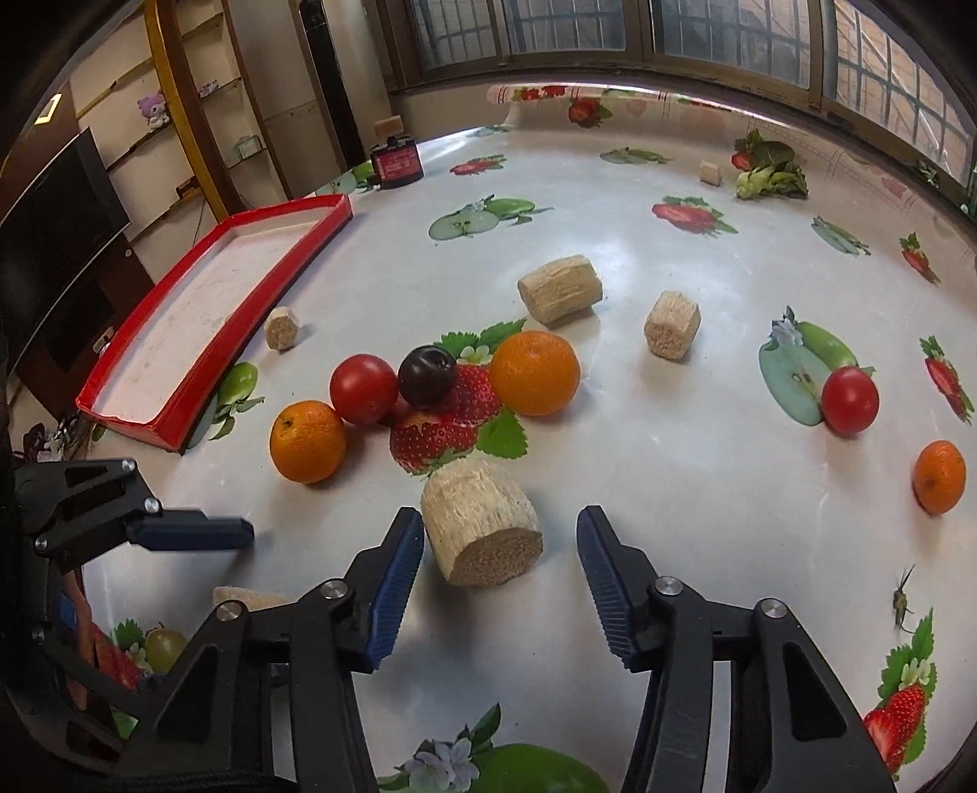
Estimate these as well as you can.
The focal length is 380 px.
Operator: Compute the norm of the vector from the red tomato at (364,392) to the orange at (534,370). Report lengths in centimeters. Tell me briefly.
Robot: The 3D distance between the red tomato at (364,392) and the orange at (534,370) comes to 7.0 centimeters.
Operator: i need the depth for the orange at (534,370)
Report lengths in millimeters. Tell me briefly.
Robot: The estimated depth of the orange at (534,370) from the camera is 138 millimeters.
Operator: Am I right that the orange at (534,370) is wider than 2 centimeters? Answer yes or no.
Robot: Yes
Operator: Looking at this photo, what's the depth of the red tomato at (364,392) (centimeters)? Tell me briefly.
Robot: The red tomato at (364,392) sits 14.9 centimeters from the camera.
